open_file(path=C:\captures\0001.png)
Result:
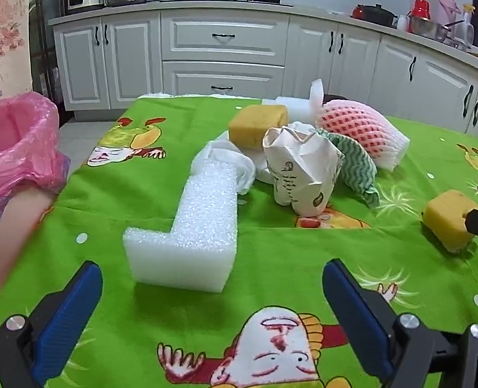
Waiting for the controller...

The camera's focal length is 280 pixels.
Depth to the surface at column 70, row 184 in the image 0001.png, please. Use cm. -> approximately 25.5 cm
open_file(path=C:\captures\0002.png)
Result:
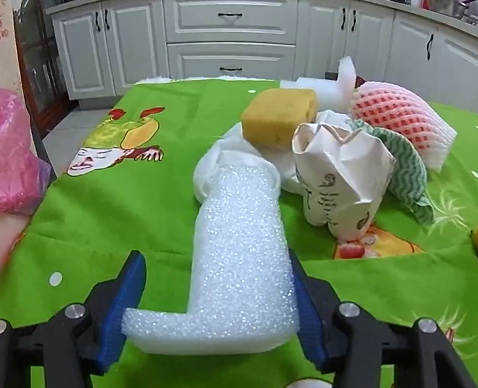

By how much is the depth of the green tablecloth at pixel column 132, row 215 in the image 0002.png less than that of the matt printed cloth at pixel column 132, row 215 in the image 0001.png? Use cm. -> 4.1 cm
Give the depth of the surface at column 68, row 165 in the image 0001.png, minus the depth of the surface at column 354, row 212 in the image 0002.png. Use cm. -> 12.5 cm
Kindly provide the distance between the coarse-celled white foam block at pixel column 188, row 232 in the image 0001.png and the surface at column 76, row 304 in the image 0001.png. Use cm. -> approximately 7.8 cm
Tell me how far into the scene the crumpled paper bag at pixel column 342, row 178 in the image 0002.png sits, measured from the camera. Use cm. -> approximately 15.2 cm
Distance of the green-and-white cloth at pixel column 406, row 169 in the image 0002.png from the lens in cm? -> approximately 19.1 cm
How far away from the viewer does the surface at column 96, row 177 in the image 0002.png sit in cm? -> approximately 21.8 cm
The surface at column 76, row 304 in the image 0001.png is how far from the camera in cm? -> approximately 8.3 cm
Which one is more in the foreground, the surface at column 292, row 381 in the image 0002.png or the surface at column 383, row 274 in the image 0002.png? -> the surface at column 292, row 381 in the image 0002.png
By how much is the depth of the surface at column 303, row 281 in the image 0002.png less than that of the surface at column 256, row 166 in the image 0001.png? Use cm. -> 17.3 cm
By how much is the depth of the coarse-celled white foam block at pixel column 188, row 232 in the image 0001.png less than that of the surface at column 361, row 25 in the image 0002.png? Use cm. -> 113.7 cm
